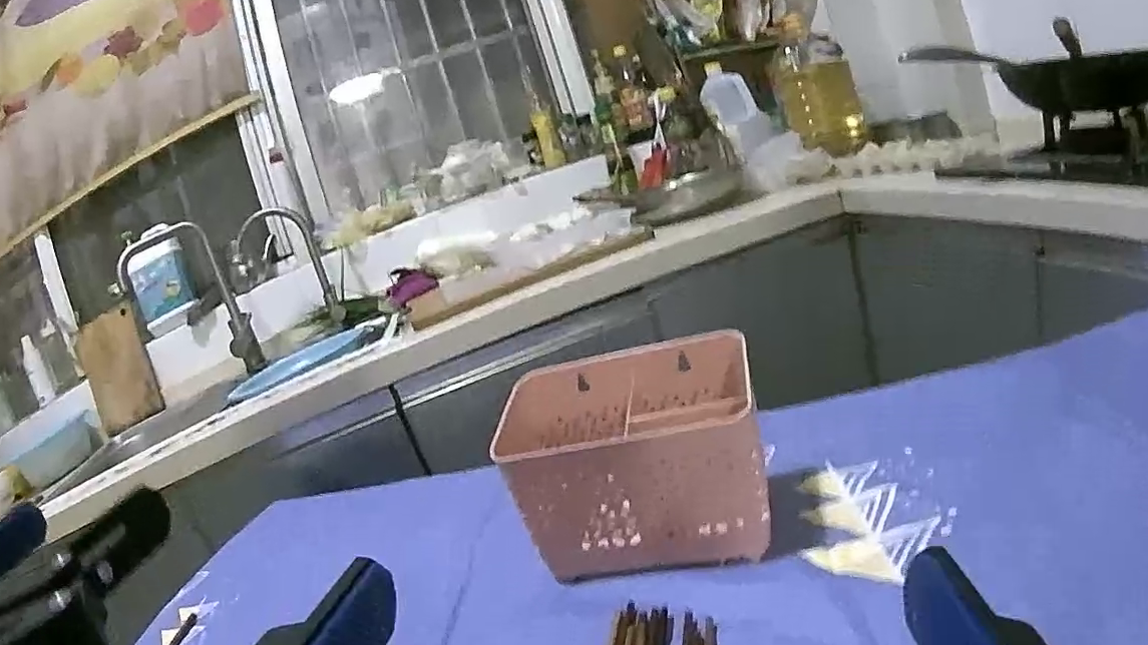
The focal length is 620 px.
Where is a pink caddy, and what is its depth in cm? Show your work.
Position in the image: (643, 457)
Opposite edges: (505, 483), (761, 441)
Apparent size = √((761 - 505)² + (483 - 441)²) = 259 px
Physical size ≈ 15.7 cm
Distance = focal length · physical size / apparent size = 620 · 15.7 / 259 = 37.6 cm
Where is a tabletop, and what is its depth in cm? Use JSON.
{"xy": [994, 507], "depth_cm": 34.5}
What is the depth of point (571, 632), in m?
0.359
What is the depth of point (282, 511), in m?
0.653
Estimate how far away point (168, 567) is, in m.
0.712
